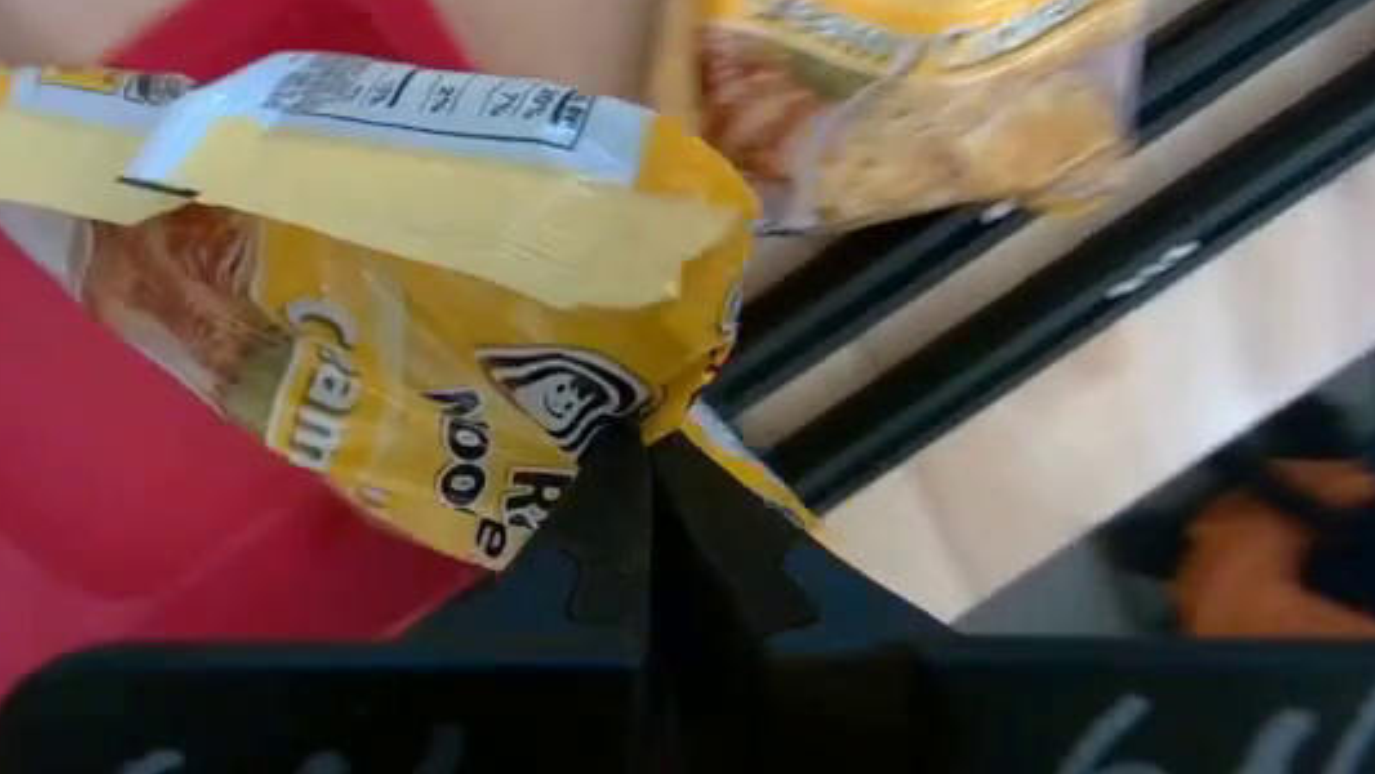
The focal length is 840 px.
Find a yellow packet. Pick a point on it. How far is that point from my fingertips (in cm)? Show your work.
Where the fingertips would meet: pixel (652, 462), depth ≈ 10.9 cm
Yellow packet: pixel (362, 171), depth ≈ 9.2 cm
Ahead = object depth - fingertip depth = 9.2 - 10.9 = -1.7 cm
Right of the fingertips ≈ -3.4 cm
Down from the fingertips ≈ -3.5 cm
Total distance = √(ahead² + right² + down²) = √((-1.7)² + (-3.4)² + (-3.5)²) = 5.2 cm
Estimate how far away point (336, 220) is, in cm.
9.2
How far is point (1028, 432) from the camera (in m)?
0.305
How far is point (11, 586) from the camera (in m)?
0.230
